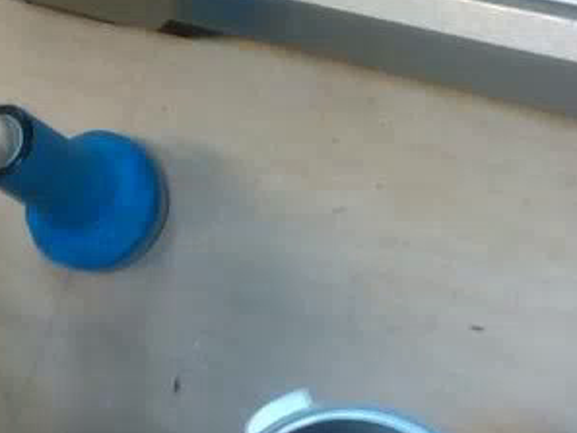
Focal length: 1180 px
| depth at the spot at (x=305, y=14) | 37.5cm |
| the blue tamper at (x=78, y=195) depth estimate | 39.3cm |
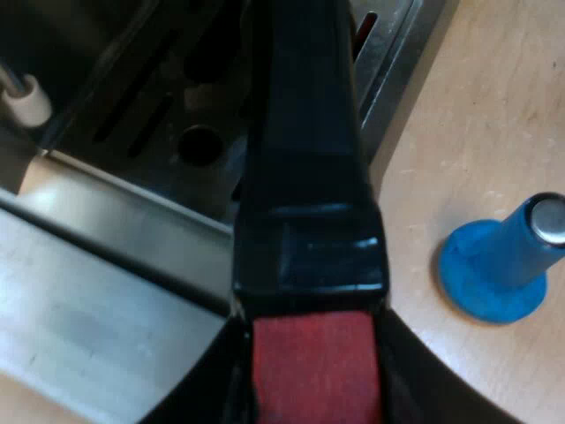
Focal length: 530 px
| depth at the spot at (x=80, y=321) | 20.0cm |
| the blue tamper at (x=503, y=265) depth estimate | 22.7cm |
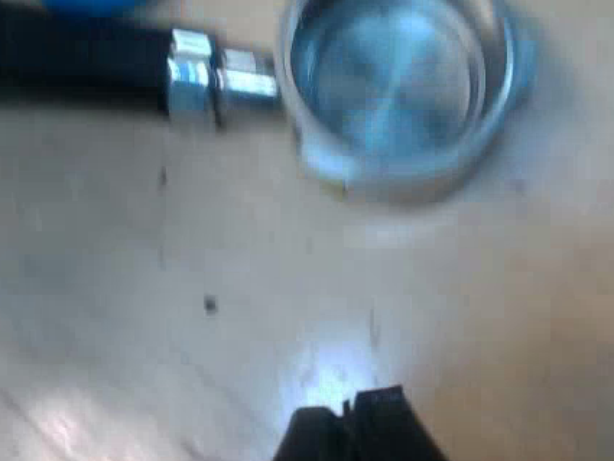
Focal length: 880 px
| depth at the spot at (x=101, y=185) | 25.8cm |
| the spot at (x=370, y=281) depth estimate | 24.7cm |
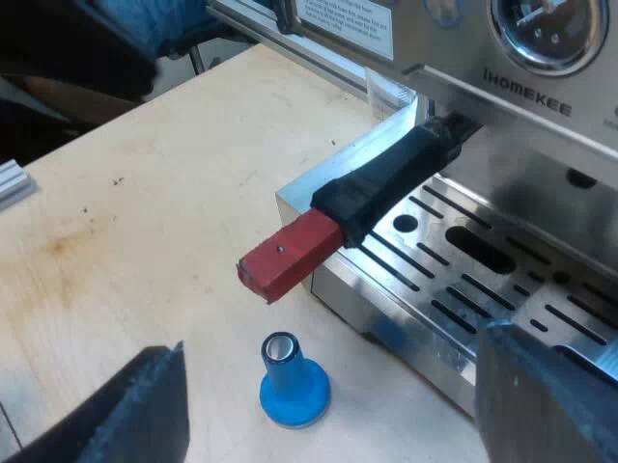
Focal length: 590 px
| depth at the slotted drip tray at (x=463, y=280) | 41.2cm |
| the pressure gauge at (x=550, y=29) depth estimate | 20.8cm |
